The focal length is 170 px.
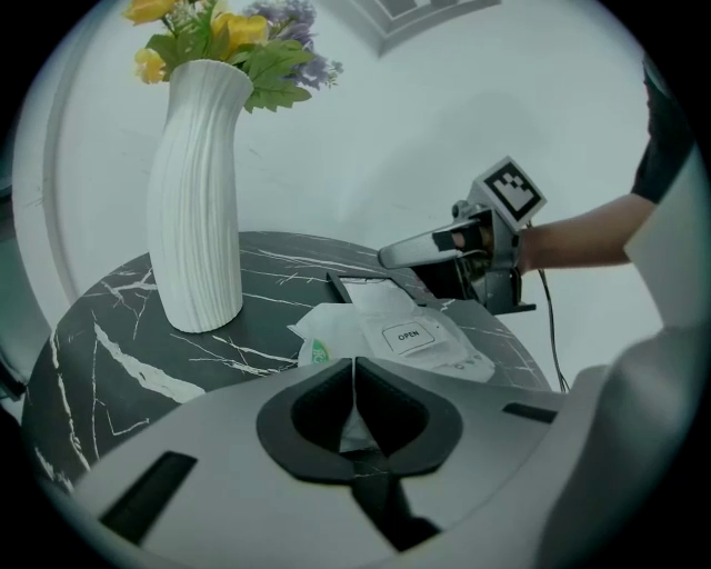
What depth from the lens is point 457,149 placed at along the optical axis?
383 mm

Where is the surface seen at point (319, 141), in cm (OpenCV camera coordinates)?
(-11.8, -47.7, 46.7)

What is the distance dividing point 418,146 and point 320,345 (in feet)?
2.12

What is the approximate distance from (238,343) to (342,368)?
113 millimetres

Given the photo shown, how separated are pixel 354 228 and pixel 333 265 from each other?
0.37 metres

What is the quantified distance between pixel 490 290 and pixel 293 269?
30.1cm

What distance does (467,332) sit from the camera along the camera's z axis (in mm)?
253

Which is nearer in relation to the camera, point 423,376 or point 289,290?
point 423,376

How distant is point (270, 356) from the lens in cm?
13.8

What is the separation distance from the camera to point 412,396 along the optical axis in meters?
0.06

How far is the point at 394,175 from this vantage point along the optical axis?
20.86 inches

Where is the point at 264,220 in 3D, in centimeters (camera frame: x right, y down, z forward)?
(-28.4, -19.4, 48.1)

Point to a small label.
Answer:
(407, 335)

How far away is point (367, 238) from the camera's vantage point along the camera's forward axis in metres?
0.66

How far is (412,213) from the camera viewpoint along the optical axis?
526 mm

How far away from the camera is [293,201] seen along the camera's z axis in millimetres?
520

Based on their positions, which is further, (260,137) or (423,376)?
(260,137)

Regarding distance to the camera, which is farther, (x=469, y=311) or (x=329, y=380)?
(x=469, y=311)
